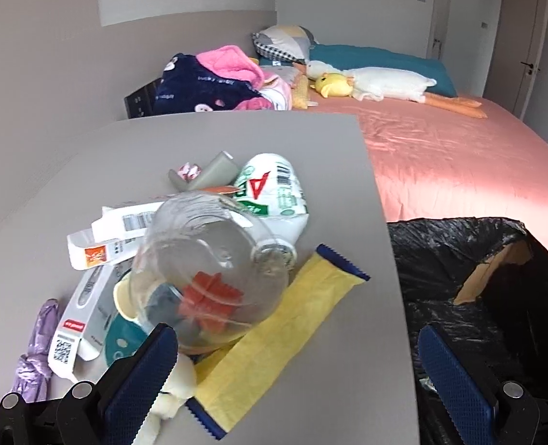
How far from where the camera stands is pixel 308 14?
7.785ft

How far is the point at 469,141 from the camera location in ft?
3.695

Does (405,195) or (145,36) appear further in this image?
(405,195)

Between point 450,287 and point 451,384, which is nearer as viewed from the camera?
point 451,384

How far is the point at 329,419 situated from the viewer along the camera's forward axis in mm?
147

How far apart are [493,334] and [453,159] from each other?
2.518 ft

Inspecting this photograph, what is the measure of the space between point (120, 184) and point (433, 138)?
1217 mm

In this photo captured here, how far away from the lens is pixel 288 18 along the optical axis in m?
2.416

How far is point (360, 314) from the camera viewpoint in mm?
203

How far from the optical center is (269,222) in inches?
9.12

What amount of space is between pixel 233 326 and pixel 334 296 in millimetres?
73

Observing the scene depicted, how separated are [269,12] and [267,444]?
273.7 centimetres

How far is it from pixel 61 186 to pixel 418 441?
51.6cm

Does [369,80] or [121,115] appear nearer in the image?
[121,115]

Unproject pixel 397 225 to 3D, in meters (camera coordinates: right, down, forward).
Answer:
(0.176, 0.003, 0.403)

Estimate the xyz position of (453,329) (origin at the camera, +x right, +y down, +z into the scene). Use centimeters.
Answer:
(34.4, 20.1, 47.3)

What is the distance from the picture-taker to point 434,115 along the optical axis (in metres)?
1.348

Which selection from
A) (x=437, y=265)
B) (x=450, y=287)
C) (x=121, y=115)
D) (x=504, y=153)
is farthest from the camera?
(x=504, y=153)

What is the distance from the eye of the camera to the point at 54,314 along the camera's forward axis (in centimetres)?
18.5

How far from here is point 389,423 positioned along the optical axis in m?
0.140

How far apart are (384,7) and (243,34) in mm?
1777

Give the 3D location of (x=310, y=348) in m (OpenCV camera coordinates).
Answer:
(0.024, 0.084, 0.184)

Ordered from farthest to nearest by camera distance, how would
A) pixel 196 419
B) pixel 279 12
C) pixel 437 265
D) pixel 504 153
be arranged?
pixel 279 12
pixel 504 153
pixel 437 265
pixel 196 419
